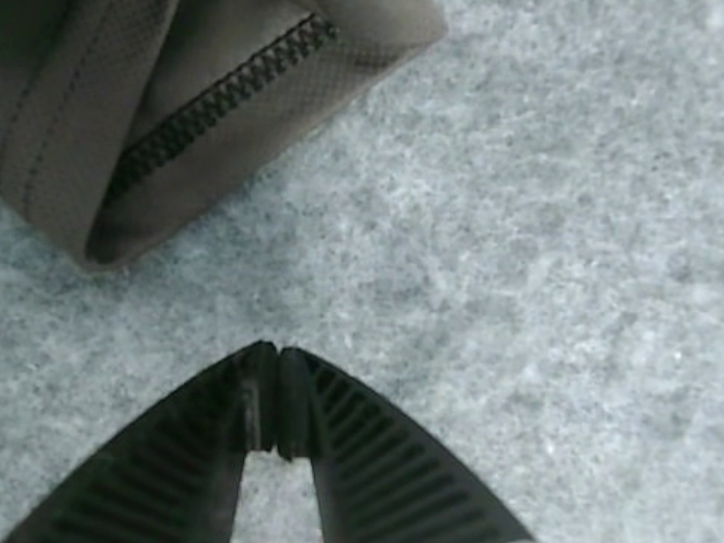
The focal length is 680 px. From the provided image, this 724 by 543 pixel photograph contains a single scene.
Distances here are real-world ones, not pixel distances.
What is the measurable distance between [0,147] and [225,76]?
4.2cm

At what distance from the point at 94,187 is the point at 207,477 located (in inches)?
2.24

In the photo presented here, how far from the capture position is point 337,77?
0.402ft

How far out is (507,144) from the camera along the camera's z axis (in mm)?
130

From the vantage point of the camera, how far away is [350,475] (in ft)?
0.317

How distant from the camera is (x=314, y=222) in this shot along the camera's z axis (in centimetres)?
13.4

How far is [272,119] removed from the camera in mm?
124

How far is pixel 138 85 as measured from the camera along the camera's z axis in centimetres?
11.8

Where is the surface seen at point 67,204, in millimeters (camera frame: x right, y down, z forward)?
(-53, -12, 122)

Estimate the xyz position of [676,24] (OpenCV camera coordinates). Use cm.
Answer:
(5.7, -4.5, 12.4)

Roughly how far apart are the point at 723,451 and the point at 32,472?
0.139 metres

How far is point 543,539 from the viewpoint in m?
0.143

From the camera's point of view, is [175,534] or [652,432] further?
[652,432]

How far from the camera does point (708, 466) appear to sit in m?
0.139

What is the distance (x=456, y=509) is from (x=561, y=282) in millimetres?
59

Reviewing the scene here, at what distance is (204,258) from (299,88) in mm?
39

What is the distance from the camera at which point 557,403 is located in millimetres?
138

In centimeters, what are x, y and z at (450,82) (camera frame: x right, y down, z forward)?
(1.7, -3.6, 12.8)

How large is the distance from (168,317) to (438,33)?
0.076 metres

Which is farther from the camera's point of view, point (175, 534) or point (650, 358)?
point (650, 358)
